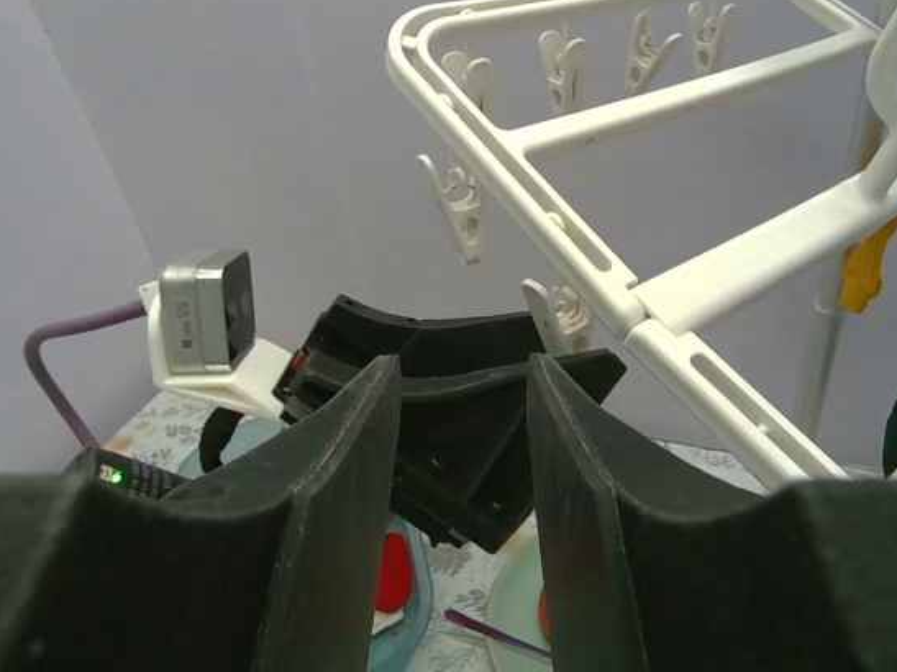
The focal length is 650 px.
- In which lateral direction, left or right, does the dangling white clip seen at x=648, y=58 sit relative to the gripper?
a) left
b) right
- b
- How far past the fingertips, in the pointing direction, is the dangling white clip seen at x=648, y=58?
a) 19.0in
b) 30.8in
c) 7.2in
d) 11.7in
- d
